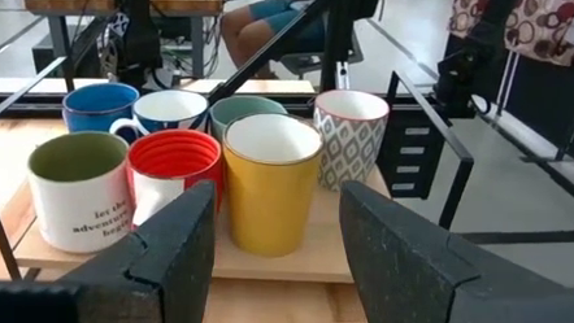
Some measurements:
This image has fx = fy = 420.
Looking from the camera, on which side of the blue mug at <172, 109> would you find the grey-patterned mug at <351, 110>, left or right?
right
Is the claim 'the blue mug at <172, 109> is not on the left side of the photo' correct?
no
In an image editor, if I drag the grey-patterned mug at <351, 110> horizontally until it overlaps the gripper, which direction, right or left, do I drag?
left
